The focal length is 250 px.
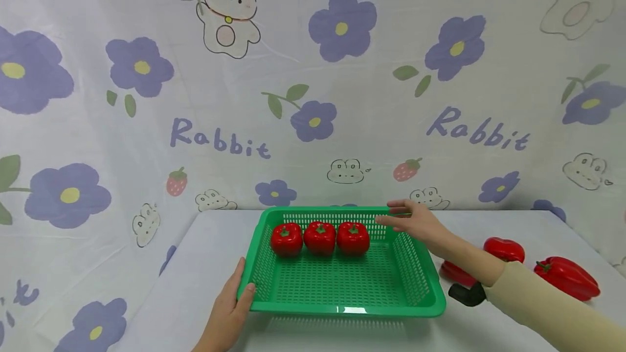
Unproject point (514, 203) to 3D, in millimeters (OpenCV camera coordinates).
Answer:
(614, 94, 760)

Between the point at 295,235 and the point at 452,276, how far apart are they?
1.125 feet

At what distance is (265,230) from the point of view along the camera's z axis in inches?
22.96

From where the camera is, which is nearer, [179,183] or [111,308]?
[111,308]

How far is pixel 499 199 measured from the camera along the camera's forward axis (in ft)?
2.405

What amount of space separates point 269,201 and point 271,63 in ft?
1.381

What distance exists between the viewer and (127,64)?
49.5 centimetres

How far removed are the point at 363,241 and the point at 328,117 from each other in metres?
0.312

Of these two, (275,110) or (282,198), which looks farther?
(282,198)

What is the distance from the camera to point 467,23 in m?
0.460

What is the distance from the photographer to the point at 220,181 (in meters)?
0.739

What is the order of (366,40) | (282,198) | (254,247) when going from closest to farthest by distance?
1. (366,40)
2. (254,247)
3. (282,198)

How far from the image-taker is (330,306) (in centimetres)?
50.3

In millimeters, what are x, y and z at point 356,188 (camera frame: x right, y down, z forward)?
(133, 40, 693)

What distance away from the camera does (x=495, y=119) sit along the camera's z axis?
1.888 ft

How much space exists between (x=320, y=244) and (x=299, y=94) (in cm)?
36.6

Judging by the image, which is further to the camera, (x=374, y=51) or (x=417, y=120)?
(x=417, y=120)

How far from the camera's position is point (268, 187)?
0.725 m

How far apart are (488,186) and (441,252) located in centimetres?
41.7

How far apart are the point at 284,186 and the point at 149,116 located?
14.39 inches

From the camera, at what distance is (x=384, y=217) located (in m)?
0.460

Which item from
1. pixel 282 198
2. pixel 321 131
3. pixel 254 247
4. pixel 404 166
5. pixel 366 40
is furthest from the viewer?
pixel 282 198

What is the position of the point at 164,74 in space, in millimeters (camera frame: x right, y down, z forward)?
(-302, -235, 537)
